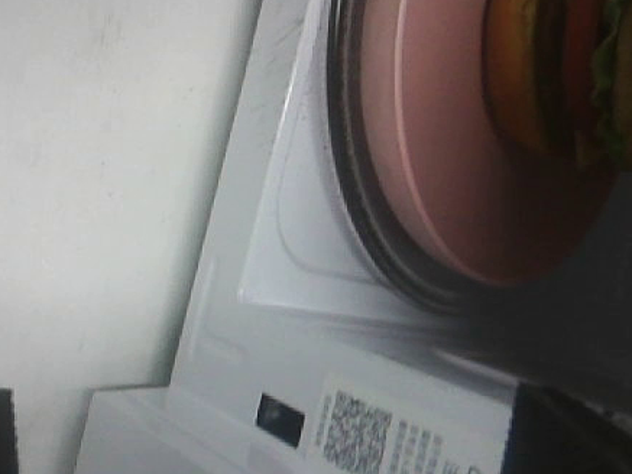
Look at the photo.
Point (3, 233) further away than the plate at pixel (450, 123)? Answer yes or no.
No
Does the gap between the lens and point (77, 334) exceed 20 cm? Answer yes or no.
Yes
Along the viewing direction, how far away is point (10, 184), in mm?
Point (10, 184) has a depth from the camera of 253 mm.
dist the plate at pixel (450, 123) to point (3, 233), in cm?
Measured point to point, the plate at pixel (450, 123) and point (3, 233) are 19 cm apart.
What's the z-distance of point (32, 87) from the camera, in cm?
The distance between the lens and point (32, 87) is 25 cm.
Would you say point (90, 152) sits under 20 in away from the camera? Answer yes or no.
Yes
